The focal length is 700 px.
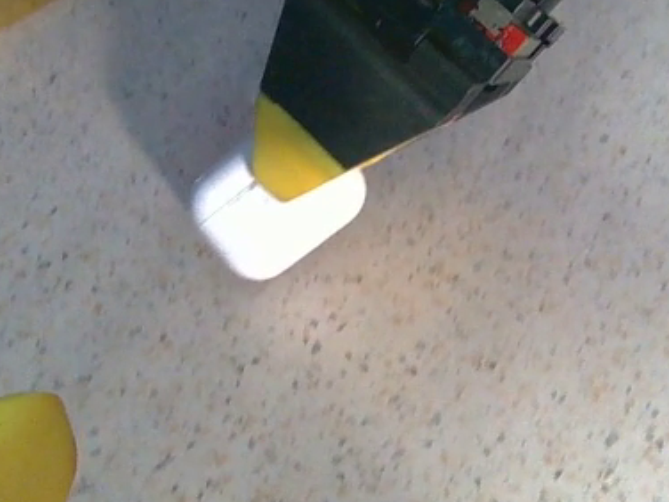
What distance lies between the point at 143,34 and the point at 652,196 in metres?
0.27

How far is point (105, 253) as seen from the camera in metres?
0.28

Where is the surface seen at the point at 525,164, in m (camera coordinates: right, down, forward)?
(0.083, -0.037, 0.293)

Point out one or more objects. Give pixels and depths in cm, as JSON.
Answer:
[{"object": "case", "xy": [278, 225], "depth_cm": 24.1}]

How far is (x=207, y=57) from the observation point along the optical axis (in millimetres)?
355

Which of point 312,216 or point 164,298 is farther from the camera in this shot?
point 164,298

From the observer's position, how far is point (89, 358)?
25.4 centimetres

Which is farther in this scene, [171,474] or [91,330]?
[91,330]

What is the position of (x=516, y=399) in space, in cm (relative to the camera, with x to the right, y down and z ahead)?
(6.1, 4.9, 22.9)

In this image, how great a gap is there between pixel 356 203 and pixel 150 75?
0.509 ft

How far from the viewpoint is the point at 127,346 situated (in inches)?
10.04

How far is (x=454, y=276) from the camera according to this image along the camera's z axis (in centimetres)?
26.1

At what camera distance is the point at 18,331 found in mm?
263

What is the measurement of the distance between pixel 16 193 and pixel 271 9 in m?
0.16

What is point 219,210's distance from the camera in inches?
9.46

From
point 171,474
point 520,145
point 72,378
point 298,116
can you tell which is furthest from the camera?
point 520,145

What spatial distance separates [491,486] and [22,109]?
0.27m

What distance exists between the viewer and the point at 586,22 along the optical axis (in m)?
0.35
